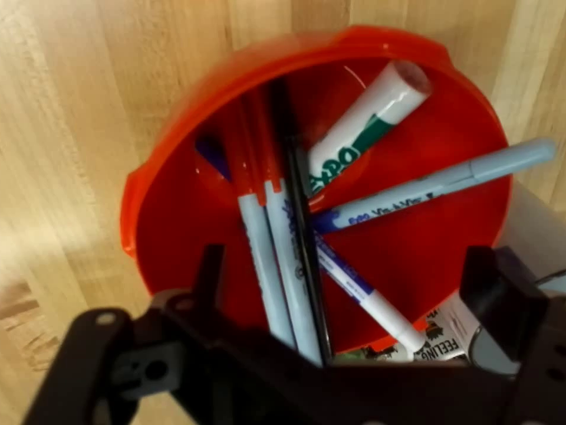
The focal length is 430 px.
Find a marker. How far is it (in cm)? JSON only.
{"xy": [397, 90], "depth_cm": 14.7}
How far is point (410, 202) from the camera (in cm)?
16.6
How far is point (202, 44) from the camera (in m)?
0.191
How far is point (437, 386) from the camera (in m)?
0.088
